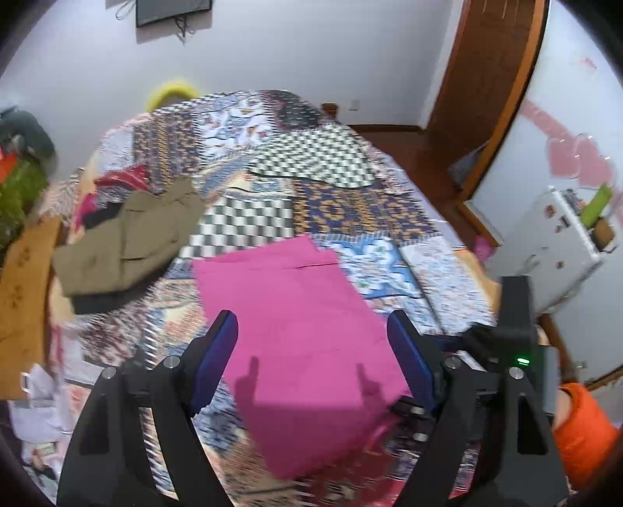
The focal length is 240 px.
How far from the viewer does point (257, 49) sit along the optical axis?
3.232 feet

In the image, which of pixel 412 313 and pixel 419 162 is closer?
pixel 412 313

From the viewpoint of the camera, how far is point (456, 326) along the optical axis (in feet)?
1.005

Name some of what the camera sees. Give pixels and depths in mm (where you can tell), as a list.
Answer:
- pink pants (300, 332): 223 mm
- small white fridge (561, 242)
- patchwork bedspread (343, 211): 420 mm

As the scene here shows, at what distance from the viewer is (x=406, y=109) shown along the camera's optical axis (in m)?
1.822

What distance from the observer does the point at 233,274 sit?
267 mm

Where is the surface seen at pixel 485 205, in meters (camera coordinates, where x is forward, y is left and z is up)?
(1.142, -1.034, 0.275)

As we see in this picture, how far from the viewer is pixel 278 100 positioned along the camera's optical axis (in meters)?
0.570

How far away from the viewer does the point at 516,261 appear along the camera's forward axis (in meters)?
0.768

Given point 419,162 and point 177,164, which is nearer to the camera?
point 177,164

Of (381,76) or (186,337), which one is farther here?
(381,76)

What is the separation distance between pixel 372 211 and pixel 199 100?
0.633m

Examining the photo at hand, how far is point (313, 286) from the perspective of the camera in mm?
268

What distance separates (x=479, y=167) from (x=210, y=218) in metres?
1.398

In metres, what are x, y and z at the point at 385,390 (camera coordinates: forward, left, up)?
(0.183, -0.066, -0.125)

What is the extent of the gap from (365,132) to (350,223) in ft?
5.839

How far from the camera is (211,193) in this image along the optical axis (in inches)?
14.84

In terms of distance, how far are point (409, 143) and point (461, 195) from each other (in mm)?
862
